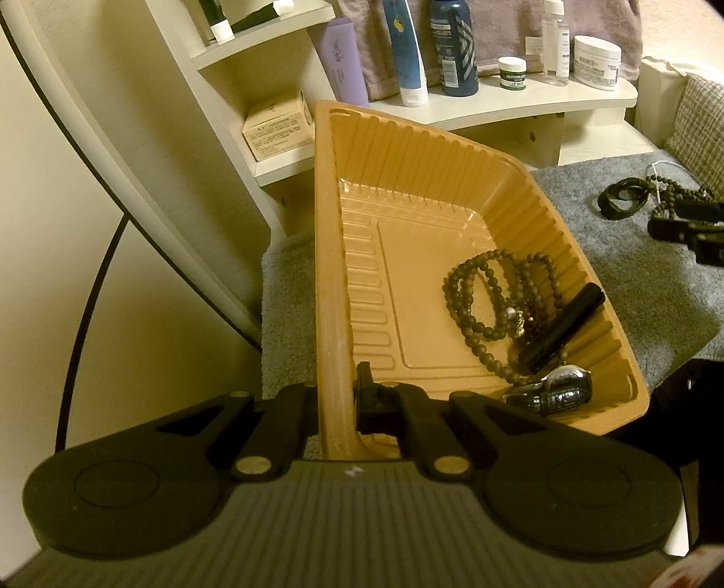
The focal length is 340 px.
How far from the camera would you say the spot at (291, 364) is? Somewhere near 28.1 centimetres.
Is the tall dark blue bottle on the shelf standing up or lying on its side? The dark blue bottle is standing up.
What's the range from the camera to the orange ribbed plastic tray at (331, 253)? The orange ribbed plastic tray at (331, 253) sits about 14.7 centimetres away.
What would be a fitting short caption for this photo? Gripper at the edge of a tub holding beads
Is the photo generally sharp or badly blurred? Generally sharp
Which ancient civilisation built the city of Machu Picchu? The Inca
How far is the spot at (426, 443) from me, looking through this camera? Around 6.7 centimetres.
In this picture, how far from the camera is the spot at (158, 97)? 29.0 centimetres from the camera.
